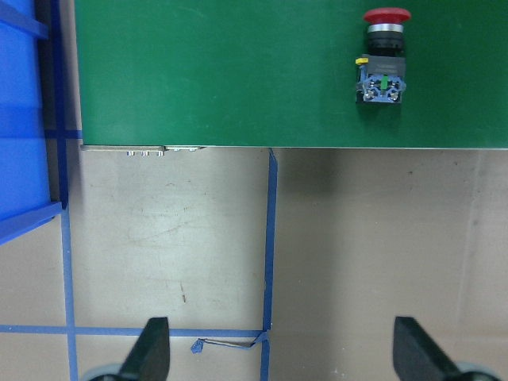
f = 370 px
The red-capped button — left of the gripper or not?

nope

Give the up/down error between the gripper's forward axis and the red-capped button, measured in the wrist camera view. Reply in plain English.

I'd say 0.191 m up.

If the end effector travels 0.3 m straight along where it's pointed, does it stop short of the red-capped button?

nope

